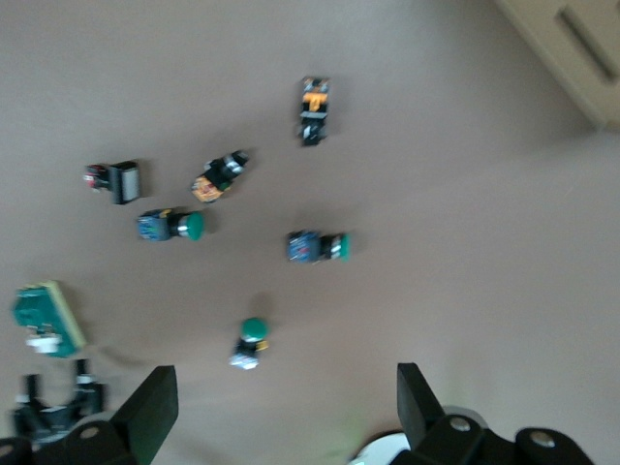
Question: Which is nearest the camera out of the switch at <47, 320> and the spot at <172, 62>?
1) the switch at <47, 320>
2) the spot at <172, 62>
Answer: 2

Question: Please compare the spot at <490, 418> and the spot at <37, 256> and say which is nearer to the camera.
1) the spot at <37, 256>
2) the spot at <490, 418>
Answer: 1

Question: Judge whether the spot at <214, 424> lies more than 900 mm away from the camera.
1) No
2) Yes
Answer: 1

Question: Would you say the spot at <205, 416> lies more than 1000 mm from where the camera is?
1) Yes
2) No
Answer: 2

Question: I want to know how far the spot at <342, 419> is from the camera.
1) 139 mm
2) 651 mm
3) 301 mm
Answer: 2

